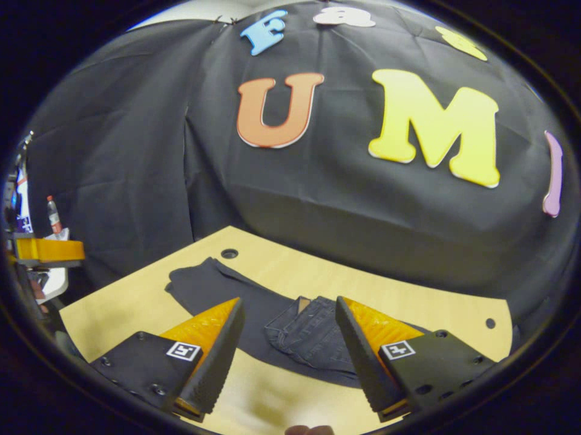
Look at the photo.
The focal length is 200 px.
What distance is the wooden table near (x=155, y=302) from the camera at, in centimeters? It's 33.4 centimeters away.
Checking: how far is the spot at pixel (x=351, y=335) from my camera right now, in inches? Its depth is about 3.6 inches.
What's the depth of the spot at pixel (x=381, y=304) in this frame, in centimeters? 40.1 centimeters from the camera.
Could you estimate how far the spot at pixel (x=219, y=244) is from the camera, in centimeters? Somewhere near 62.3 centimeters.
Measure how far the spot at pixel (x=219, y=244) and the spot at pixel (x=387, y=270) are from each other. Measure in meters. About 0.554 meters apart.
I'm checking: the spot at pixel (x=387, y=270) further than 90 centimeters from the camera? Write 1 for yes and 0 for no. 0
